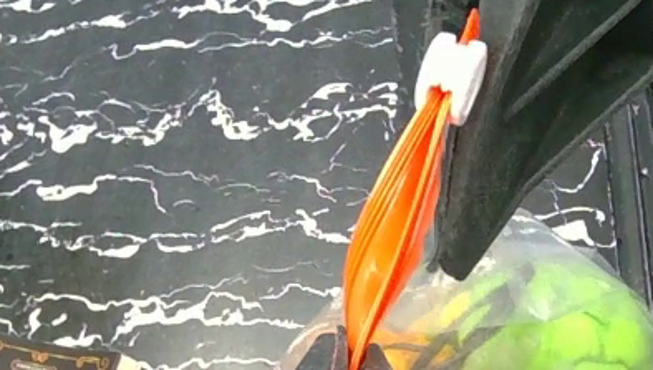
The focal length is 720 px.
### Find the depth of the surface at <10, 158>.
It's 599 millimetres away.

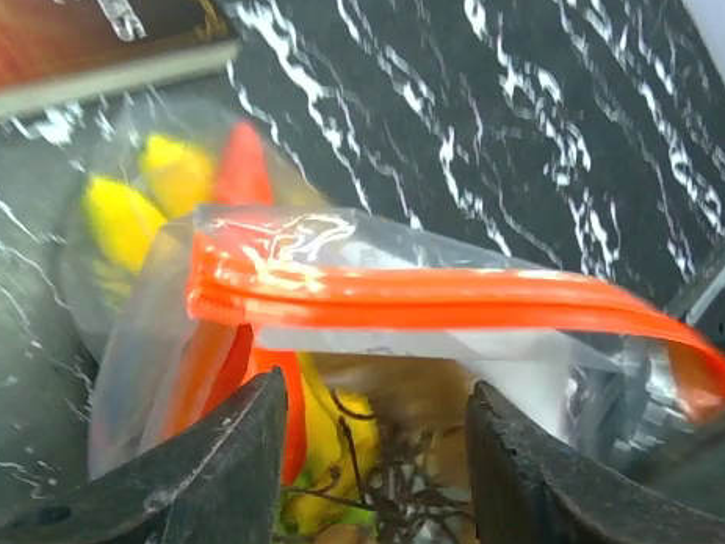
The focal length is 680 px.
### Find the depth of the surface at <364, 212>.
It's 390 millimetres away.

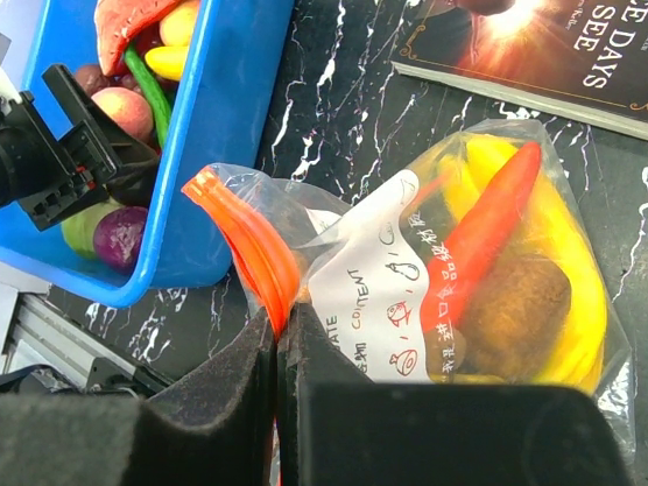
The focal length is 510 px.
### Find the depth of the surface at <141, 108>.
It's 517 millimetres away.

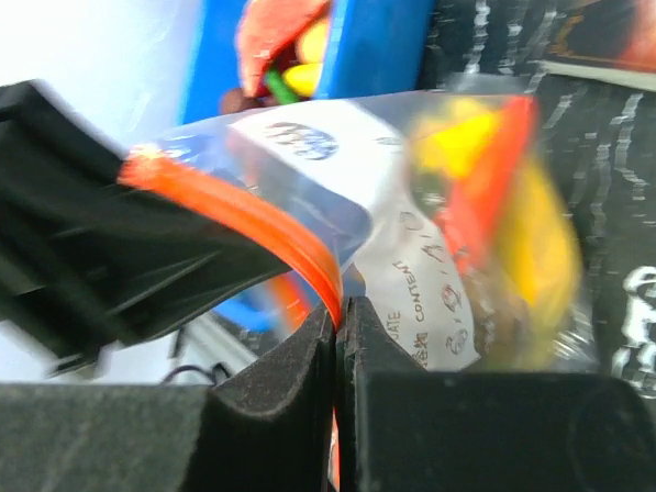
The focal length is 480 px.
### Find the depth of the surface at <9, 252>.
It's 161 millimetres away.

